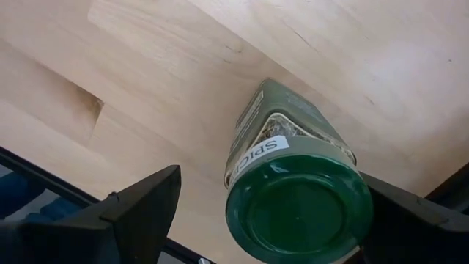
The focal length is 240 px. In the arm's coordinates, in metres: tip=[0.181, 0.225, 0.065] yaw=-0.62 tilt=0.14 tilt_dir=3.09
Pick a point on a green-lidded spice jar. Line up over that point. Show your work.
Green-lidded spice jar: at (300, 205)
Spot straight below the gripper: (259, 174)
Gap right in the picture ≈ 0.013 m
Gap up in the picture ≈ 0.012 m (measured in the arm's xy plane; from this camera angle, the point appears below the landing spot)
Picture right, in the arm's axes = (cos(yaw), sin(yaw)) = (cos(-0.62), sin(-0.62)) = (0.814, -0.581)
Picture up, in the arm's axes = (-sin(yaw), cos(yaw)) = (0.581, 0.814)
Move = gap right × picture right + gap up × picture up = 0.013 × (0.814, -0.581) + 0.012 × (0.581, 0.814) = (0.018, 0.002) m
Target = tip + move = (0.181, 0.225) + (0.018, 0.002) = (0.199, 0.227) m
Length of the move = √(0.018² + 0.002²) = 0.018 m
Lined up before moving (within 0.02 m)? 0.018 < 0.02, so yes
